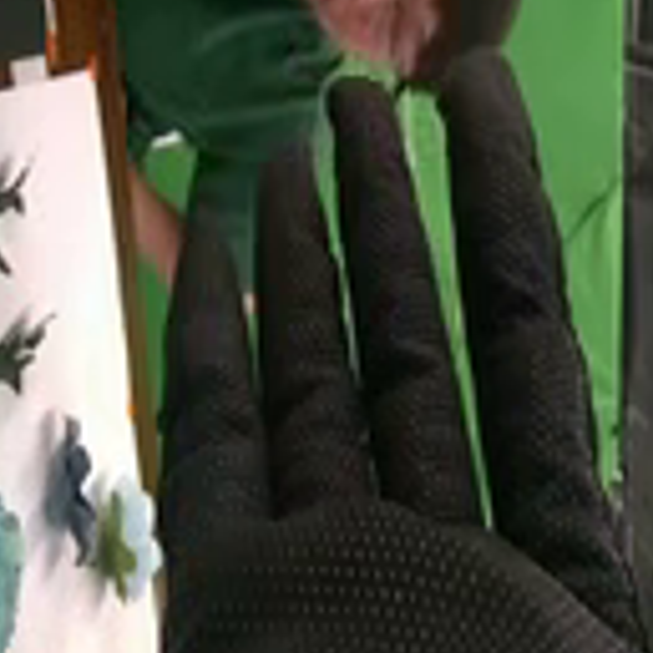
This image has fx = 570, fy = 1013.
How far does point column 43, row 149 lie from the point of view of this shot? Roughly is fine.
0.35 m

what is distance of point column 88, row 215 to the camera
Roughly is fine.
0.41 m

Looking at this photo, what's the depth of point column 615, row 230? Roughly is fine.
1.57 m

